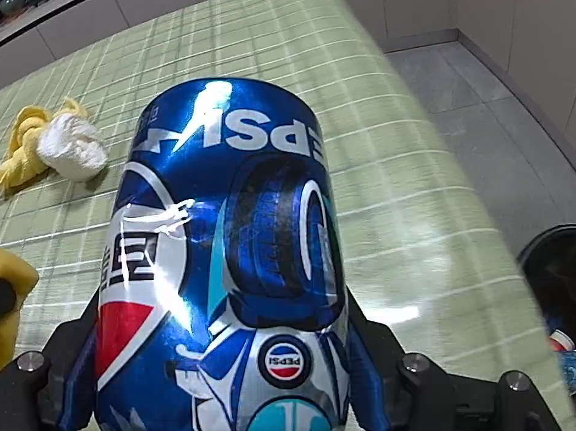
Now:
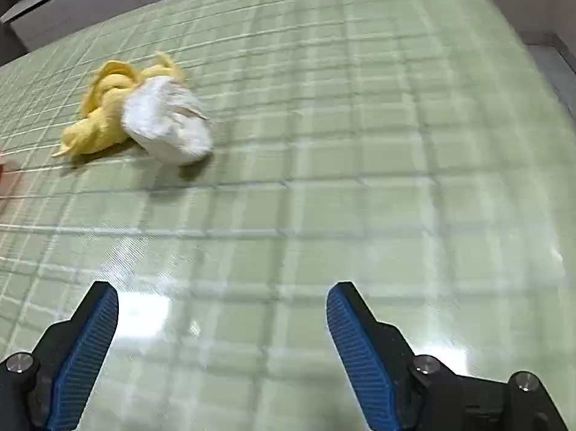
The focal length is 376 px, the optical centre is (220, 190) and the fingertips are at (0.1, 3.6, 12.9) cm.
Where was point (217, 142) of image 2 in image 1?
[111, 159]
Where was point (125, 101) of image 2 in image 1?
[39, 136]
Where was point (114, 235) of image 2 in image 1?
[39, 240]
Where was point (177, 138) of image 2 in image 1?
[80, 158]
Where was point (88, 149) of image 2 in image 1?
[15, 182]
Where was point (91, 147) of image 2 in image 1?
[18, 180]
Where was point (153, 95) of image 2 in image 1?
[59, 128]
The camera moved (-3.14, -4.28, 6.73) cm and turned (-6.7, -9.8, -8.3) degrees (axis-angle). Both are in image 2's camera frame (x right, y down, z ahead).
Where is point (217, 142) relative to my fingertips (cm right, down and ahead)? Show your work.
Match in image 1: (111, 159)
Lens distortion: small
Without the rotation = (111, 159) rotated by (6.7, 9.8, 8.3) degrees = (185, 105)
Parallax in y = 105 − 142 = -37 px
Pixels from centre = 105 − 190 = -85 px
Depth = (focal length × move down − pixels from centre × move ahead) / parallax = (376 × (-4.28) − (-85) × 6.73) / (-37) = (-1609.28 − (-572.05)) / (-37) = -1037.23 / (-37) = 28.0 cm
Right of the camera = (x − centre x) × depth / focal length = (217 − 220) × 28.0 / 376 = -0.2 cm
Down from the camera = (y − centre y) × depth / focal length = (142 − 190) × 28.0 / 376 = -3.6 cm
Offset = (right, down, depth) − fingertips = (-0.2, -3.6, 28.0) − (0.1, 3.6, 12.9) = (-0.3, -7.2, 15.1) cm
Would closing now pinch that exact spot? no
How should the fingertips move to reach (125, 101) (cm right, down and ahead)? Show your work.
Match in image 1: (39, 136)
Lens distortion: too large to triangulate
Depth ≈ 28.6 cm
Right of the camera ≈ -7.6 cm
Down from the camera ≈ -7.1 cm
Offset = (right, down, depth) − fingertips = (-7.6, -7.1, 28.6) − (0.1, 3.6, 12.9) = (-7.7, -10.7, 15.7) cm
Would closing now pinch that exact spot? no
